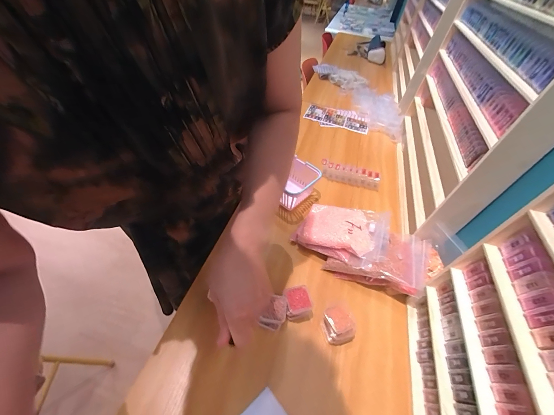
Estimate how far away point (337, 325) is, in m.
0.411
